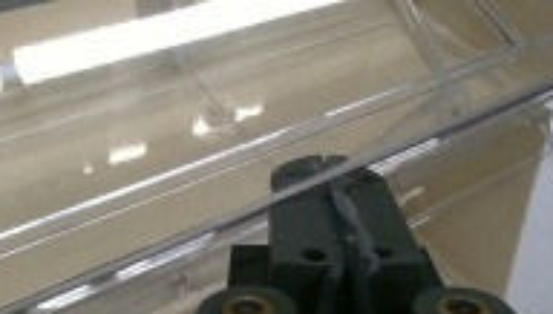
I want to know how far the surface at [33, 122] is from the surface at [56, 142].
1.2 cm
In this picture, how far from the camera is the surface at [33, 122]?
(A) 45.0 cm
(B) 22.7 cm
B
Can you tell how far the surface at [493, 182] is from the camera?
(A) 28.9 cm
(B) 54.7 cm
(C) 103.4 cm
A
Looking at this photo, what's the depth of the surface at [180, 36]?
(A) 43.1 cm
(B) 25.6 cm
B
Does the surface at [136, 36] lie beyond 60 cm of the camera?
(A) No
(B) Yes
A
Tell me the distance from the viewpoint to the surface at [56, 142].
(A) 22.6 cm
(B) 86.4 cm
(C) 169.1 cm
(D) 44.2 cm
A
